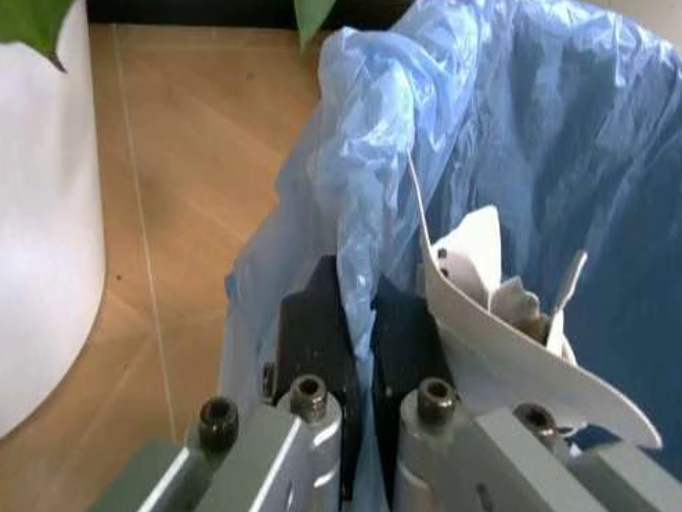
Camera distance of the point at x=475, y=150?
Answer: Around 0.185 m.
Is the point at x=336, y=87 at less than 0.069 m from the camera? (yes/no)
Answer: No.
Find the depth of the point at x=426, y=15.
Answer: Around 0.143 m.
